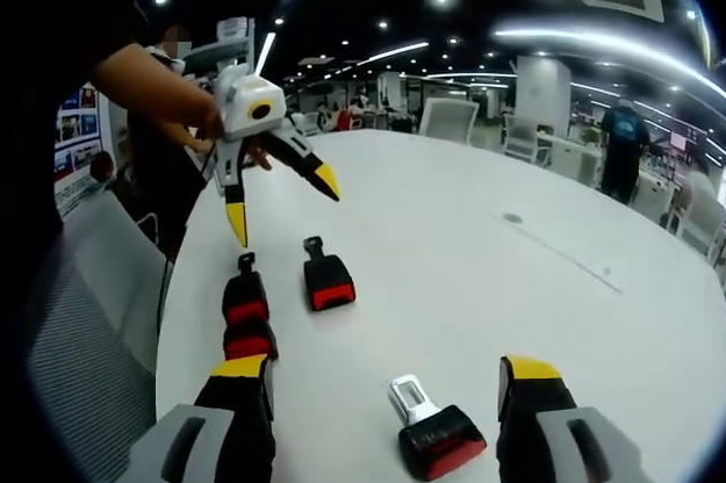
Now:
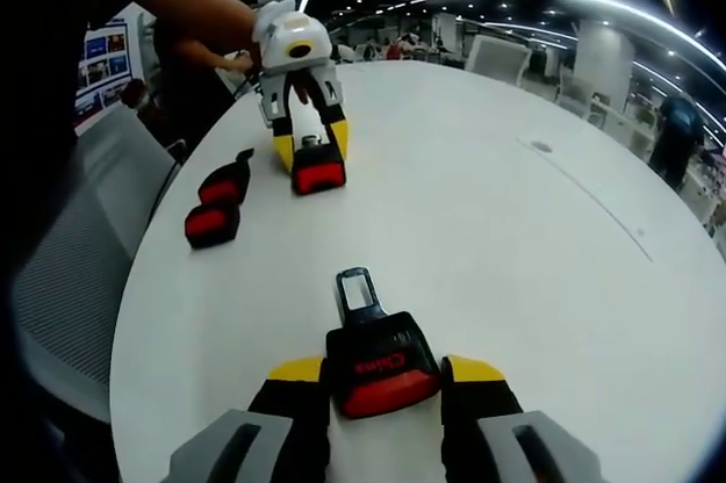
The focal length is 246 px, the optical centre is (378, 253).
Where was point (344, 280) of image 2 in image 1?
[397, 387]
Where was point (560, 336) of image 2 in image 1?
hidden
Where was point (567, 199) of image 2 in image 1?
[541, 267]
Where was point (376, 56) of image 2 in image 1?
[328, 122]
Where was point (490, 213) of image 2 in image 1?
[486, 302]
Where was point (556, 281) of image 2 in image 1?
[546, 343]
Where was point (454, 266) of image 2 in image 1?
[472, 355]
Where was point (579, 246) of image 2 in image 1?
[557, 308]
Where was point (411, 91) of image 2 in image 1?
[380, 172]
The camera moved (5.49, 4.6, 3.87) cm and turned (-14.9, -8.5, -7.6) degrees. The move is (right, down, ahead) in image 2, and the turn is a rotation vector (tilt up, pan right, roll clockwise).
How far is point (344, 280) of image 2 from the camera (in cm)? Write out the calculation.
Same point in image 1: (397, 387)
Lens distortion: too large to triangulate
Depth ≈ 16.1 cm
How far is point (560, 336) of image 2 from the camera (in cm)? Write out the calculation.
Same point in image 1: hidden, so can't triangulate
Depth ≈ 12.7 cm
